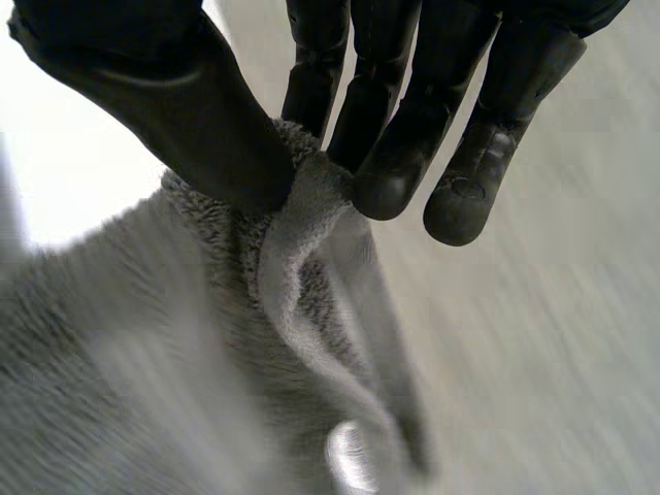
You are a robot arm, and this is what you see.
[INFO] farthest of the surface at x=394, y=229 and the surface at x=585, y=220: The surface at x=394, y=229
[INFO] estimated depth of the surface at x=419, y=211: 24 in
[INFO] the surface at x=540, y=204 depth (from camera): 21 in
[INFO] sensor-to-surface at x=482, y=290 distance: 22 in
